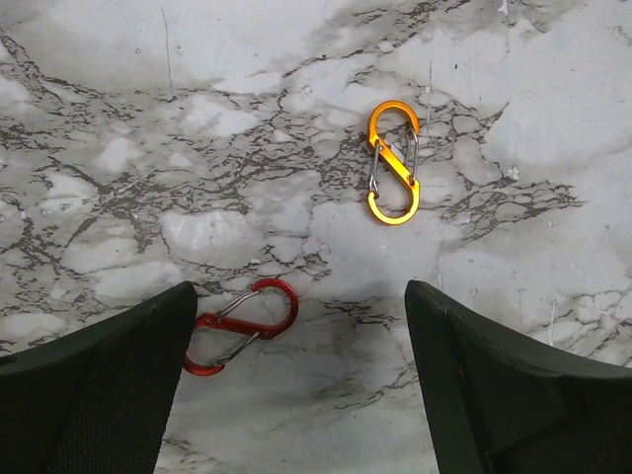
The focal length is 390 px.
From the camera, how far is pixel <74, 342>?
Answer: around 87 mm
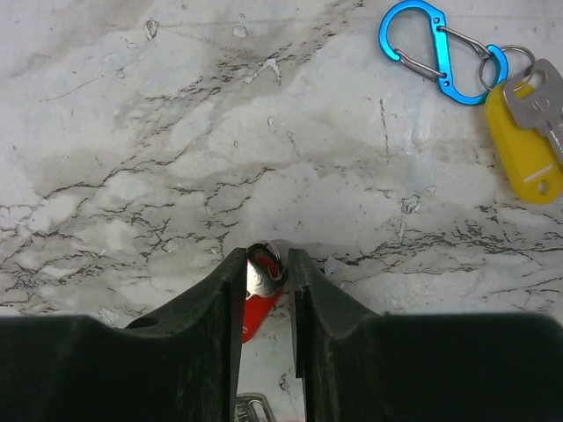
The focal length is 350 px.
From the camera, how far is pixel <473, 38>?
Answer: around 131 mm
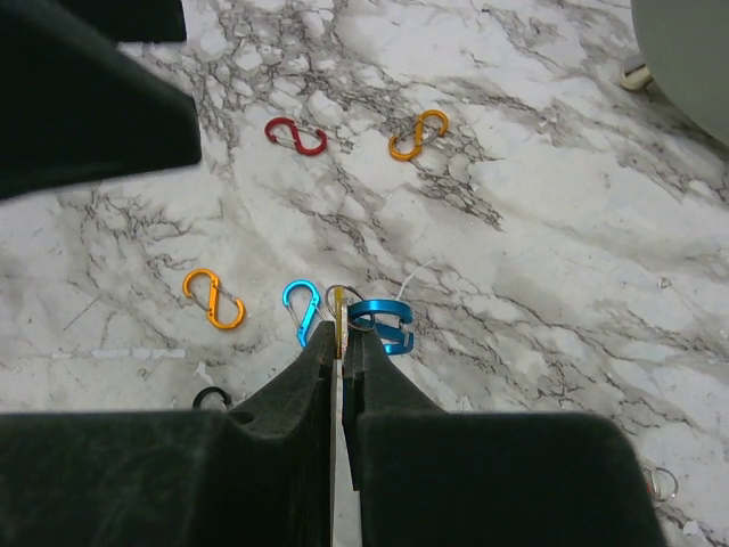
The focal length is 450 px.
From the camera, how far is pixel <594, 98>?
Answer: around 332 mm
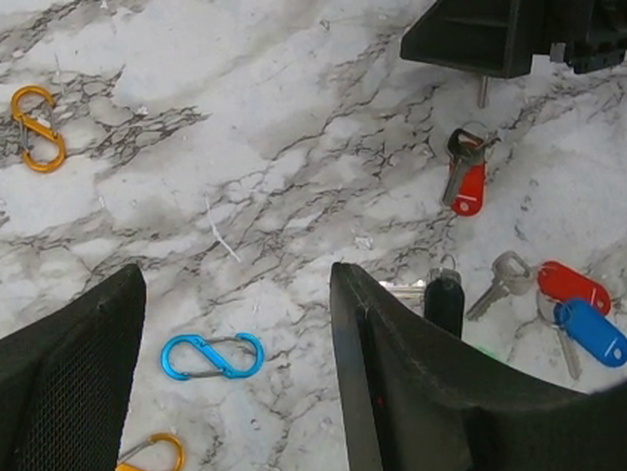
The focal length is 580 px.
From the camera, how far is pixel <360, 119>?
Answer: around 357 mm
